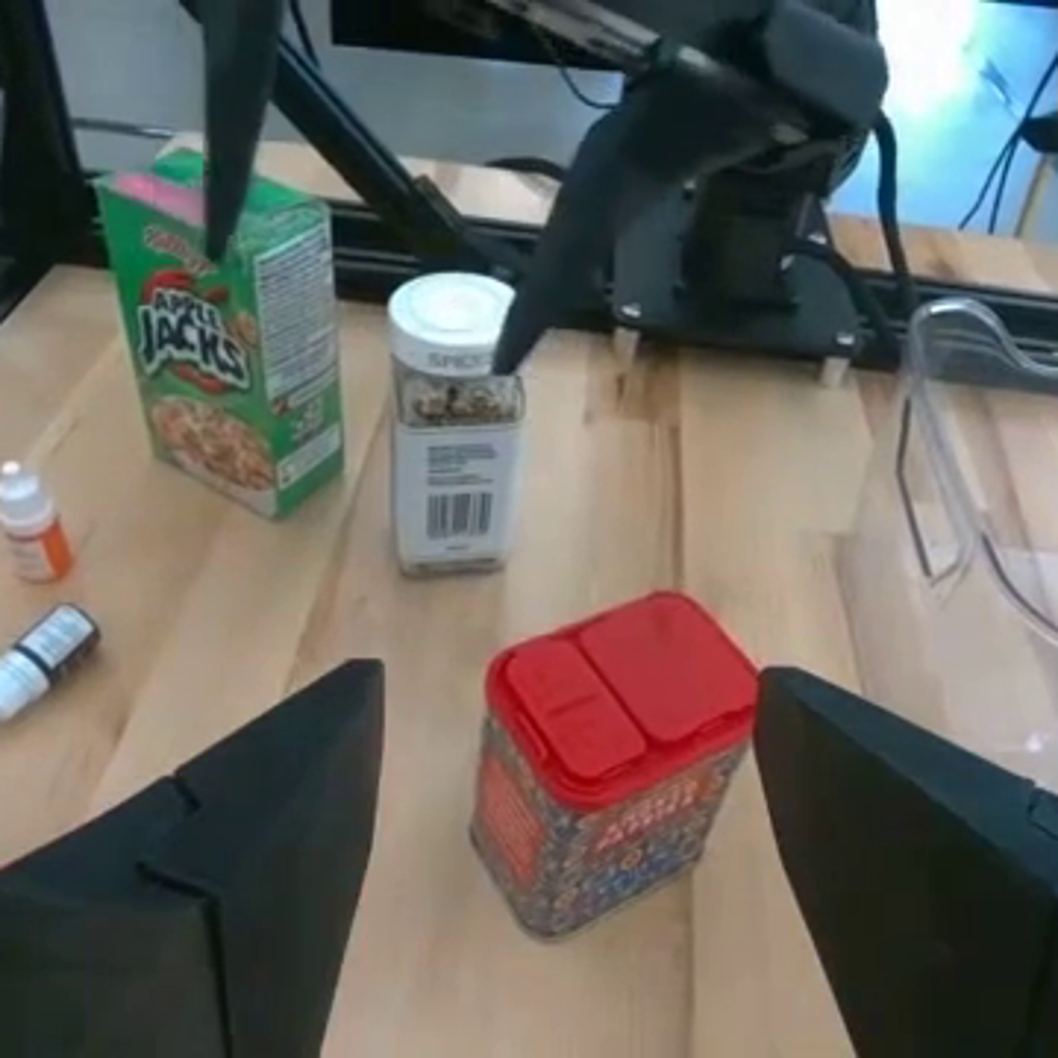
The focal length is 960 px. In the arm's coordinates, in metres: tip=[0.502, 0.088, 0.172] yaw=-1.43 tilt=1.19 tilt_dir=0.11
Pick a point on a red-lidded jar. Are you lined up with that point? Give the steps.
Red-lidded jar: pixel (615, 756)
Where the gripper would land if it went straight down: below the image
Error right in the image ≈ 0.024 m
Error up in the image ≈ 0.061 m
Image right, in the arm's axes = (cos(yaw), sin(yaw)) = (cos(-1.43), sin(-1.43)) = (0.140, -0.990)
Image up, in the arm's axes = (-sin(yaw), cos(yaw)) = (0.990, 0.140)
Move = error right × image right + error up × image up = 0.024 × (0.140, -0.990) + 0.061 × (0.990, 0.140) = (0.064, -0.015) m
New position = tip + move = (0.502, 0.088) + (0.064, -0.015) = (0.566, 0.073) m
Distance to move = √(0.064² + (-0.015)²) = 0.066 m
Lined up (within 0.02 m)? 0.066 ≥ 0.02, so no
